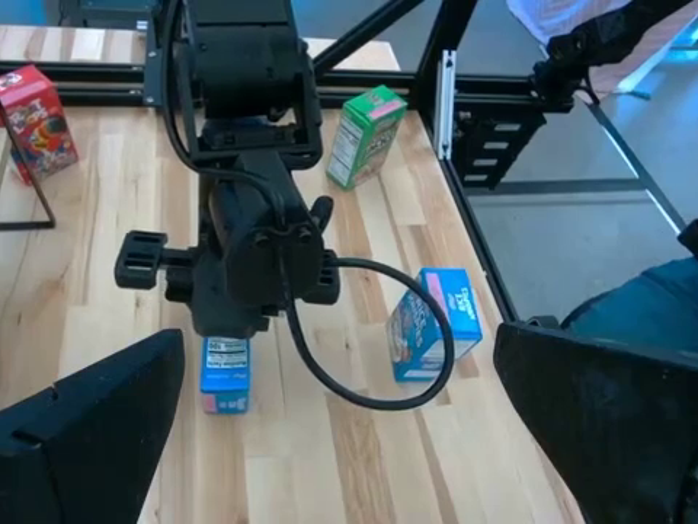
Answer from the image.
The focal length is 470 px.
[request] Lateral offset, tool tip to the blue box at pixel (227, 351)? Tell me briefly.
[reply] Maybe 7.3 cm to the left.
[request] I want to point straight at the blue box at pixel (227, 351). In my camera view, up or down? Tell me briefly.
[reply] Down, in the camera frame.
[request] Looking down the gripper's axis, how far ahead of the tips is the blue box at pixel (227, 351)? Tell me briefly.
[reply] About 27.9 cm.
